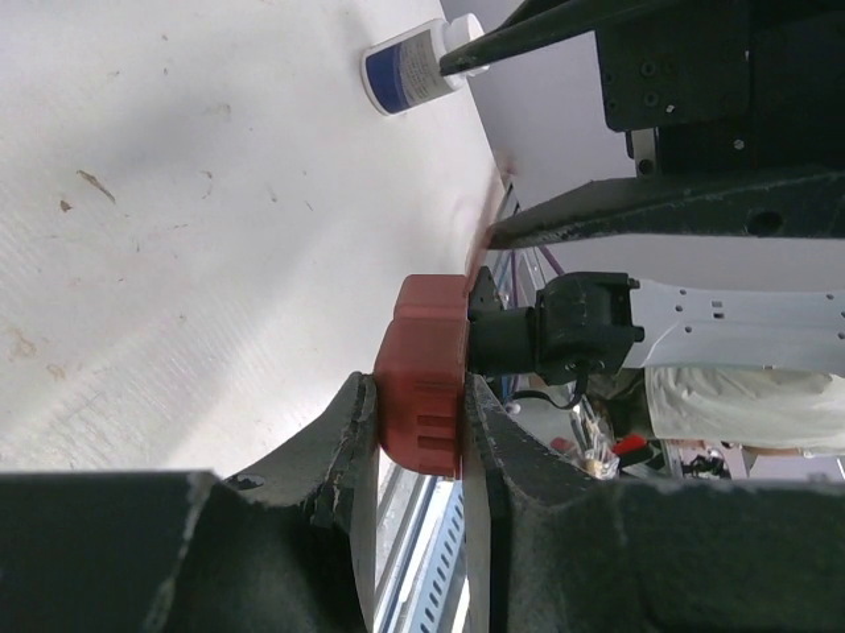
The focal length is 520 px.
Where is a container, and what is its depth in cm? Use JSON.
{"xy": [423, 389], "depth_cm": 12.6}
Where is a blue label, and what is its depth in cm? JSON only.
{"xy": [416, 60], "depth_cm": 36.6}
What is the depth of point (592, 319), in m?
0.411
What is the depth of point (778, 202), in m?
0.146
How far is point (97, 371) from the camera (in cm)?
18.9
